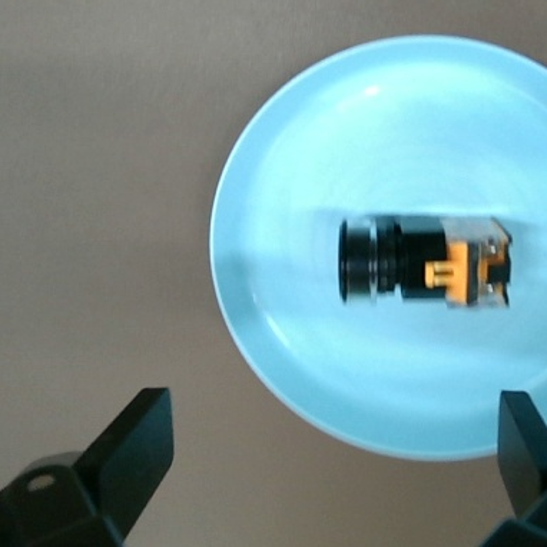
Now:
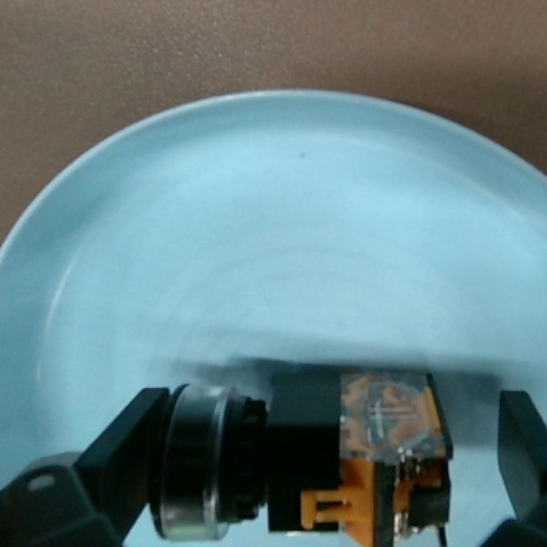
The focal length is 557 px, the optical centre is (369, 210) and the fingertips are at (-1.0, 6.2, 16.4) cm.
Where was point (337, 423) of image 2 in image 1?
[443, 230]
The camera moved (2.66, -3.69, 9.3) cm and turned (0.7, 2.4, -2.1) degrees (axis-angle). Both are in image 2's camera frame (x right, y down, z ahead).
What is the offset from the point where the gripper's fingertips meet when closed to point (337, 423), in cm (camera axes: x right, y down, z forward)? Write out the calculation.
Same point in image 1: (443, 230)
Lens distortion: small
Without the rotation = (443, 230) rotated by (-0.7, -2.4, 2.1) degrees = (419, 239)
Parallax in y = 239 - 423 = -184 px
Pixels from centre = 239 - 210 = 29 px
Depth = (focal length * move down - pixels from centre * move ahead) / parallax = (557 * (-3.69) - 29 * 9.3) / (-184) = (-2055.33 - 269.7) / (-184) = -2325.03 / (-184) = 12.6 cm
Right of the camera = (x - centre x) * depth / focal length = (337 - 369) * 12.6 / 557 = -0.7 cm
Down from the camera = (y - centre y) * depth / focal length = (423 - 210) * 12.6 / 557 = 4.8 cm
Offset = (right, down, depth) - fingertips = (-0.7, 4.8, 12.6) - (-1.0, 6.2, 16.4) = (0.3, -1.4, -3.8) cm
Would the fingertips close on that exact spot? maybe
